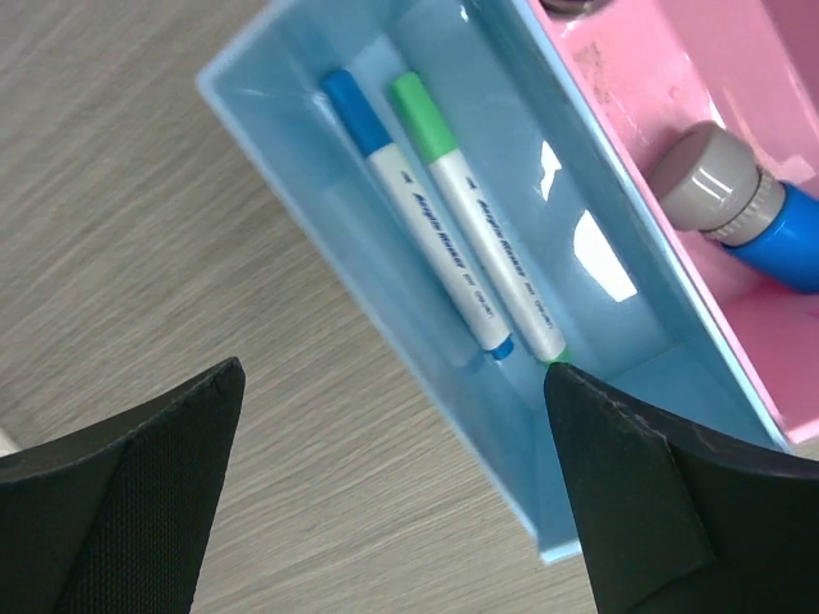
the green cap at pixel x=422, y=118 measured width: 0.013 metres
length of the green cap at pixel x=422, y=118: 0.030 metres
the blue cap at pixel x=339, y=86 grip opening: 0.011 metres
